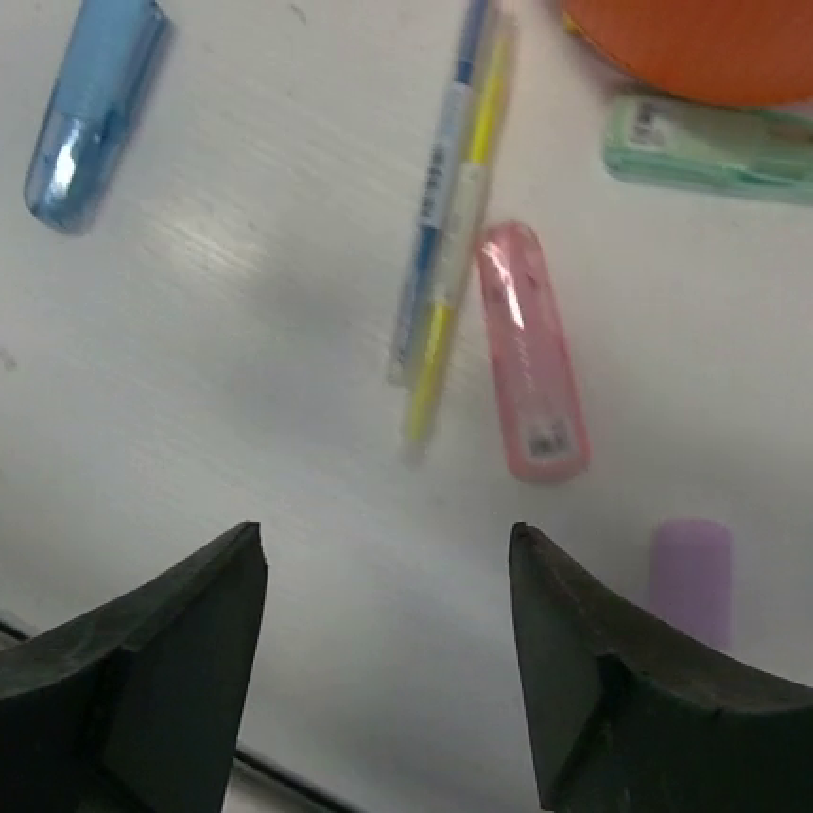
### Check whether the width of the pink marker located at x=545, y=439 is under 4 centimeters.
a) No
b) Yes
b)

